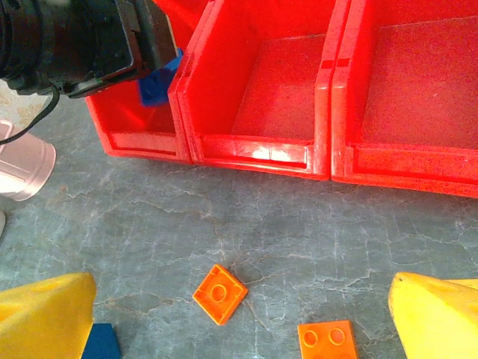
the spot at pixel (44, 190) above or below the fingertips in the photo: above
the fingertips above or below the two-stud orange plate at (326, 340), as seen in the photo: above
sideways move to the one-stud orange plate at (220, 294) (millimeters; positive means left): 17
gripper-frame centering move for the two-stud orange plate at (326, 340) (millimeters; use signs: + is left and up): (-51, -93)
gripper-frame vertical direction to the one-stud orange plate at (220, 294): down
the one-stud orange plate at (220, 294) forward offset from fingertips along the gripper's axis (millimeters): 93
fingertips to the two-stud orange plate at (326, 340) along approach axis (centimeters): 4.5
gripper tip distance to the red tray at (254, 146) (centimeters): 14.5
